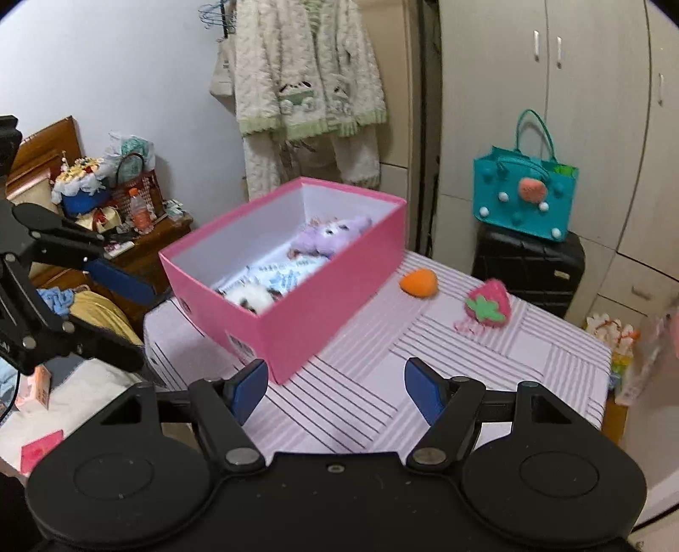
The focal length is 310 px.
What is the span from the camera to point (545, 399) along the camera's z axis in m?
0.075

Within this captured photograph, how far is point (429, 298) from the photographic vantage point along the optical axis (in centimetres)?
43.3

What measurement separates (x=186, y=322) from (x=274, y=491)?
0.431m

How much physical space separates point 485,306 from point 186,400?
37.1cm

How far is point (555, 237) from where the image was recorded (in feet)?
2.386

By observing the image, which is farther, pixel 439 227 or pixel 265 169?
pixel 439 227

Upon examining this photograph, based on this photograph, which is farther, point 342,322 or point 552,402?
point 342,322

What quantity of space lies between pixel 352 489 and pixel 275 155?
110.4 centimetres

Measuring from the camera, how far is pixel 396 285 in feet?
1.511

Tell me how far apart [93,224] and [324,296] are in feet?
3.555

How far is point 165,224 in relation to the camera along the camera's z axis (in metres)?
1.039

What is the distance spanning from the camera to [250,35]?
67.9 centimetres

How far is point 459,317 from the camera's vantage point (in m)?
0.400

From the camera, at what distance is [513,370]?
1.069 ft

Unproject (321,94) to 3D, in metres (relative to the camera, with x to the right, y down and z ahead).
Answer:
(-0.046, -0.657, 0.888)

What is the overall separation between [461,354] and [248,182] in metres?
0.927

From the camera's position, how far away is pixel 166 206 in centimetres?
113.8

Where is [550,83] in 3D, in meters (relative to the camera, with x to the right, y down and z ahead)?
(0.641, -0.630, 0.618)

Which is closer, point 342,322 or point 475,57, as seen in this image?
point 342,322

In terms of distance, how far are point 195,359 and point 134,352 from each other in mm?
239

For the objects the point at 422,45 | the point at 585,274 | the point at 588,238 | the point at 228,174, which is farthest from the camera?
the point at 228,174

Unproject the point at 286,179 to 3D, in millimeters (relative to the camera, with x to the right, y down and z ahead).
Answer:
(-253, -603, 1563)

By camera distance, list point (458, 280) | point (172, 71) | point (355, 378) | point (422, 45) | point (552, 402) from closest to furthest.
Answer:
1. point (552, 402)
2. point (355, 378)
3. point (458, 280)
4. point (422, 45)
5. point (172, 71)
